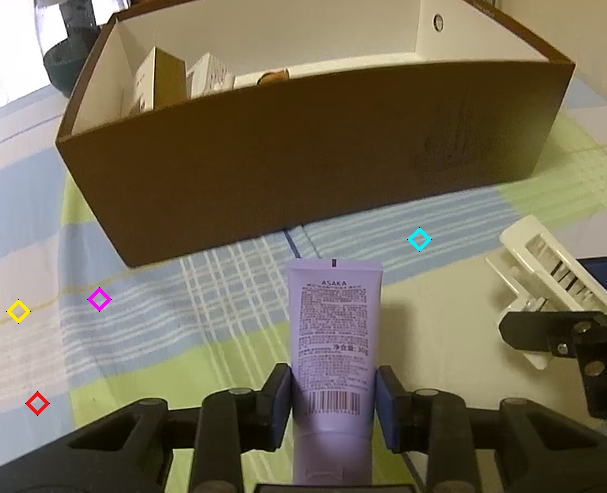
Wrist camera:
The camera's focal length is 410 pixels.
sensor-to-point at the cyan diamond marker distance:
28.3cm
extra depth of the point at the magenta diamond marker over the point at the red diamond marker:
4.9cm
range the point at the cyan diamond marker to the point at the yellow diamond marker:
30.9cm
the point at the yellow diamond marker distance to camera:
25.8cm
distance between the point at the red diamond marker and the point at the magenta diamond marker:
8.7cm
